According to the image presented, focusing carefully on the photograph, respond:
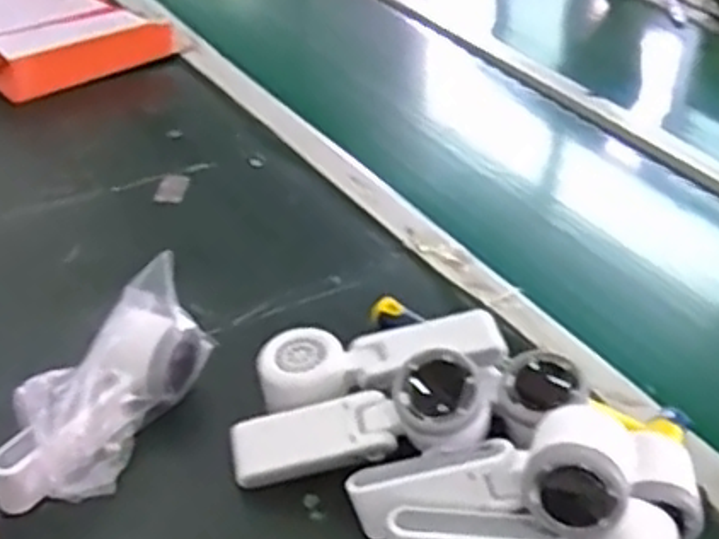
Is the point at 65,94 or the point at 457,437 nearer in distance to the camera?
the point at 457,437

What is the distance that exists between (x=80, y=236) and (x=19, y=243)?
0.052 metres

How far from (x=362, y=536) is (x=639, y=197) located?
1.924m

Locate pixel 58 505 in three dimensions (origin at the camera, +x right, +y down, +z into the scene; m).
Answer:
(-0.193, 0.151, 0.616)

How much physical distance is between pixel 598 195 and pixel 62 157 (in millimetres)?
1712

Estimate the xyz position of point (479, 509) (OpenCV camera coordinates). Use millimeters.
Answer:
(71, 142, 573)

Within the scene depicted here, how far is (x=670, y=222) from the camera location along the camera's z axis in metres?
2.338

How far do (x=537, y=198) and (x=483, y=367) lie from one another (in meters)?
1.387

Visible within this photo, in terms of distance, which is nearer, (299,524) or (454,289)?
(299,524)

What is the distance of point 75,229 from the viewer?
0.855 meters

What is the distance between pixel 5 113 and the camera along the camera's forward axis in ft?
3.387

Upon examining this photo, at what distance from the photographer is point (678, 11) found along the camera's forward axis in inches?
53.85

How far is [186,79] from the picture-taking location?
112.6 centimetres

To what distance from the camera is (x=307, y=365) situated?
651mm

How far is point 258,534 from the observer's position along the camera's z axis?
2.014ft

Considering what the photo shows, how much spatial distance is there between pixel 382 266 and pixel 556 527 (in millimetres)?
338

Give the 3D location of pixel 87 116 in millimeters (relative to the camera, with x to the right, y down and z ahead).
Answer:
(-304, -171, 1058)

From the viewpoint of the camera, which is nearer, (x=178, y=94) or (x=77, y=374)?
(x=77, y=374)

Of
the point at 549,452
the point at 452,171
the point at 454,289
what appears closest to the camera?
the point at 549,452

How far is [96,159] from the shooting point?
37.73 inches

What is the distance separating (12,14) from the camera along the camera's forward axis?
3.949 ft

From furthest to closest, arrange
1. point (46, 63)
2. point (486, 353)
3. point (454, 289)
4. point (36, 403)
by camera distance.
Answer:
point (46, 63)
point (454, 289)
point (486, 353)
point (36, 403)

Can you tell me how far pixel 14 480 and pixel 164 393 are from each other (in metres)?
0.114
